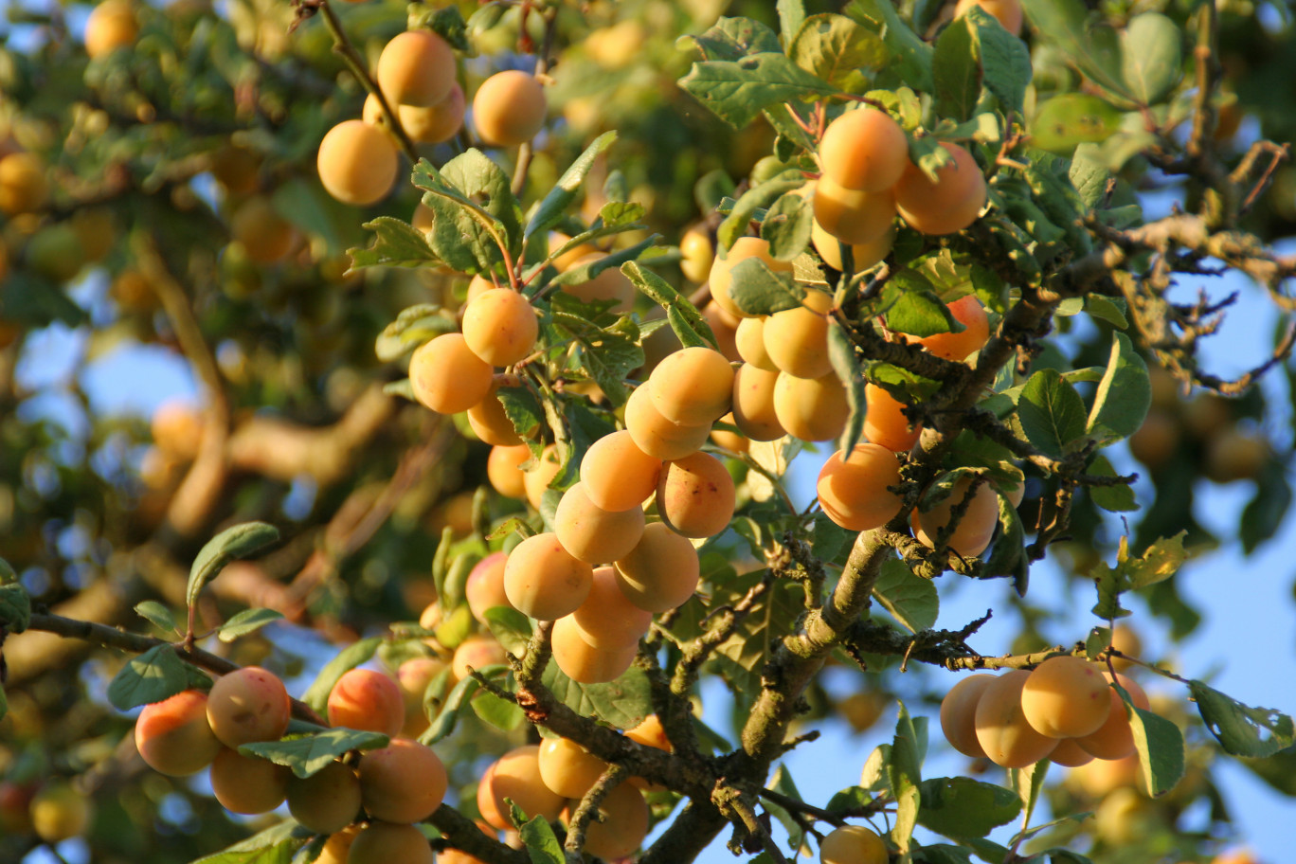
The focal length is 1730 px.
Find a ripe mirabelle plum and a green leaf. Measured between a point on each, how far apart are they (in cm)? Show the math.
Ripe mirabelle plum: pixel (943, 194), depth ≈ 48.8 cm
Green leaf: pixel (750, 85), depth ≈ 51.1 cm
Gap across the image ≈ 6.3 cm
Depth gap = 51.1 - 48.8 = 2.3 cm
Total distance = √(gap across the image² + depth gap²) = √(6.3² + 2.3²) = 6.7 cm
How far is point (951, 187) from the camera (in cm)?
48.6
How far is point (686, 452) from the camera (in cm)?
57.0
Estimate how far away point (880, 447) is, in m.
0.571
